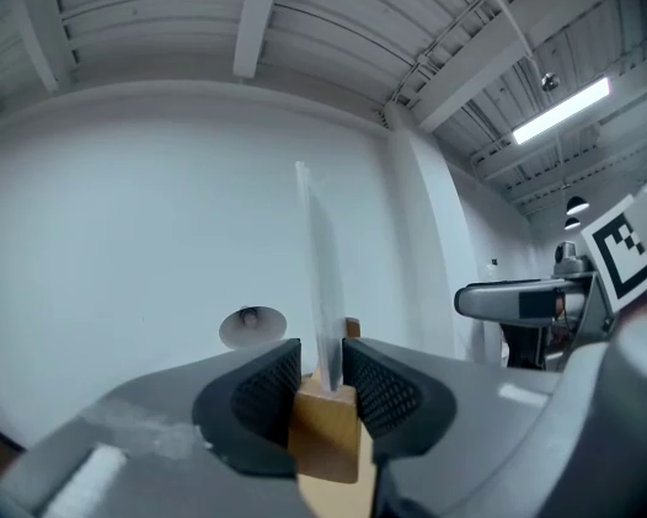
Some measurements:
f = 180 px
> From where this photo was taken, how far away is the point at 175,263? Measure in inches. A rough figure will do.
The point at 175,263 is at a depth of 28 in.
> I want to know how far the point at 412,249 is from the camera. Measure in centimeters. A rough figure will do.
The distance from the camera to the point at 412,249 is 132 cm.
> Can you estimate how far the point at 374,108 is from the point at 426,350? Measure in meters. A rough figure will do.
The straight-line distance between the point at 426,350 and the point at 374,108 is 2.08 m.
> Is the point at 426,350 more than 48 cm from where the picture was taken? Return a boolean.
True
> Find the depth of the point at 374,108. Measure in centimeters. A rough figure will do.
The point at 374,108 has a depth from the camera of 141 cm.
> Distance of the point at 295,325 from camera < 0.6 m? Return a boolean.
False
